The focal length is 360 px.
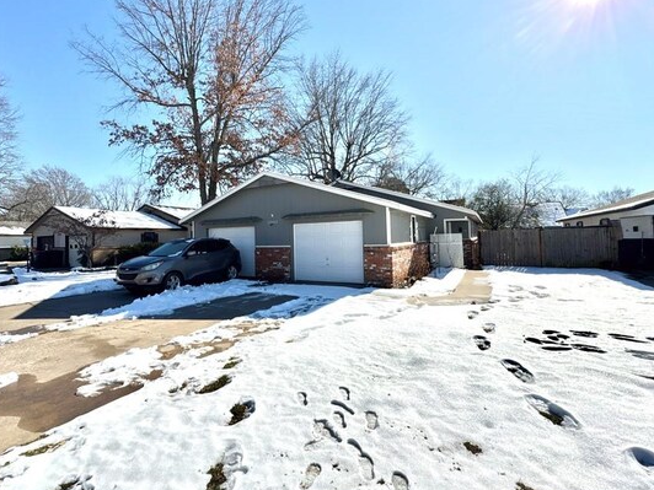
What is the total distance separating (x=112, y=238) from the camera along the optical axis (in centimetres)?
2091

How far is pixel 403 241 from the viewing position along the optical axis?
41.8 feet

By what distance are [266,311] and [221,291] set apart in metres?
2.93

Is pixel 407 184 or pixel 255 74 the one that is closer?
pixel 255 74

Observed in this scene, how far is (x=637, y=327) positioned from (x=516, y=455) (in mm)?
4828

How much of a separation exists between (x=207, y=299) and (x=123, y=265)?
2.86 meters

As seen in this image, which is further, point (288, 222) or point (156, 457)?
point (288, 222)

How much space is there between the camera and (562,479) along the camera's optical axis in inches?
99.0

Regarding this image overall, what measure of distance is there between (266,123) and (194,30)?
5947mm

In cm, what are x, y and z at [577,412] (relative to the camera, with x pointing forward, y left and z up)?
(330, -210, -141)

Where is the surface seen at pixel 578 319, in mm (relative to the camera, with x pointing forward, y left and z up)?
(6666, -4323, -1277)

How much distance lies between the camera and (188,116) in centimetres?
1780

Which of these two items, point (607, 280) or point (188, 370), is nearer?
point (188, 370)

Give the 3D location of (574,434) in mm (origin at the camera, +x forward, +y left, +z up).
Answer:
(2992, -1885, -1442)

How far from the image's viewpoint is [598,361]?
4.39 m

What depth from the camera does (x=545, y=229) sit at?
674 inches

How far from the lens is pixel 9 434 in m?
3.20

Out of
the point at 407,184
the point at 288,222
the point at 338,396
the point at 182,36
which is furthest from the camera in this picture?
the point at 407,184

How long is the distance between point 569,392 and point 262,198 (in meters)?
10.4

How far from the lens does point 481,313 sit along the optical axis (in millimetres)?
7074

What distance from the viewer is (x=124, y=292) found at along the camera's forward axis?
10.3m

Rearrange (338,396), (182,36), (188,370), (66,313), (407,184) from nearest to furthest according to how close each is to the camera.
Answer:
(338,396) < (188,370) < (66,313) < (182,36) < (407,184)

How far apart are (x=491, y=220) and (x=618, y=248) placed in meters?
14.7
